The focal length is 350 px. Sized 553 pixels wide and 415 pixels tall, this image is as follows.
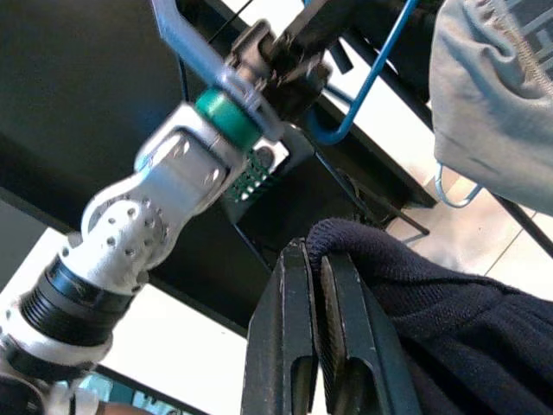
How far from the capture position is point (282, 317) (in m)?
0.072

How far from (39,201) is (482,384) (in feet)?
3.645

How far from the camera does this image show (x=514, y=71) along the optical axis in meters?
0.242

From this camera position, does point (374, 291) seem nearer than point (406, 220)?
Yes

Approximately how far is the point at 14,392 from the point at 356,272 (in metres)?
0.252

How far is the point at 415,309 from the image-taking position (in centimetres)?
9.5

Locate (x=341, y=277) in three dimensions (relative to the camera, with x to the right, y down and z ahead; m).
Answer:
(0.015, 0.018, 0.080)

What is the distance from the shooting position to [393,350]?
67 millimetres

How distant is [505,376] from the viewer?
0.286ft

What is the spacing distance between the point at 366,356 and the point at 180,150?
18.7 centimetres

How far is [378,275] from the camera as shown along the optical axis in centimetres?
9.9

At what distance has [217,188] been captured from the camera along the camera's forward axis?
0.239 meters

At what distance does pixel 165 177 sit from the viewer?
0.222 metres

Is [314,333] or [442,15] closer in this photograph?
[314,333]

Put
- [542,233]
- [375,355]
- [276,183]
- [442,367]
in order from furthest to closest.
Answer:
[276,183] > [542,233] > [442,367] > [375,355]

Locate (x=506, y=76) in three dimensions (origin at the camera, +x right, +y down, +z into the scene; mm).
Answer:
(162, -87, 245)

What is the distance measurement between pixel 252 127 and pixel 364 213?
2.344 ft

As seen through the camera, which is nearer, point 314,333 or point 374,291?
point 314,333

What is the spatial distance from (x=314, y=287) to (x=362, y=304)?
1.8 cm

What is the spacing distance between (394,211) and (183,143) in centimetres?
89.6

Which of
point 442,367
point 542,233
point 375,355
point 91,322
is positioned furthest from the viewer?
point 542,233

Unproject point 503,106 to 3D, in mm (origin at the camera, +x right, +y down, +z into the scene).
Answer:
(163, -68, 251)

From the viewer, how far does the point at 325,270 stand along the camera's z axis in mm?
87
